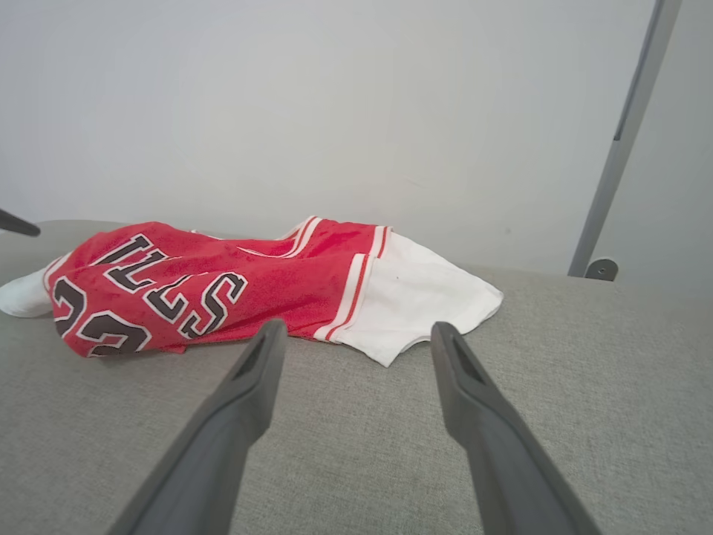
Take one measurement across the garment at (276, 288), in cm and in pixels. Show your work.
True size ≈ 46.2 cm
Edges: (13, 280), (501, 296)
Size in the image = √((501 − 13)² + (296 − 280)²) = 488 px
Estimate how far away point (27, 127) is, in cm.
67.2
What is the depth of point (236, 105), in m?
0.56
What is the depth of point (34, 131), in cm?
67.5
